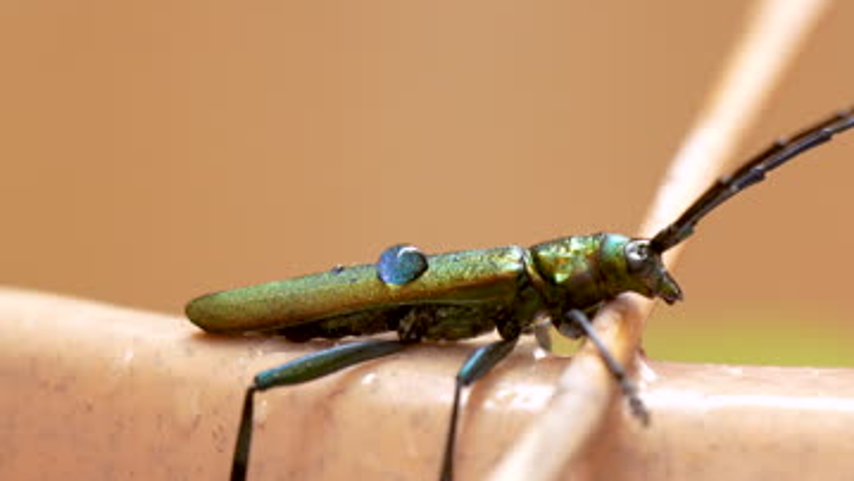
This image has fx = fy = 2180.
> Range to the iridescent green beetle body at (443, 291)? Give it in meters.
Approximately 0.117 meters.
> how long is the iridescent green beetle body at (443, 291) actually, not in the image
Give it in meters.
Approximately 0.026 meters.
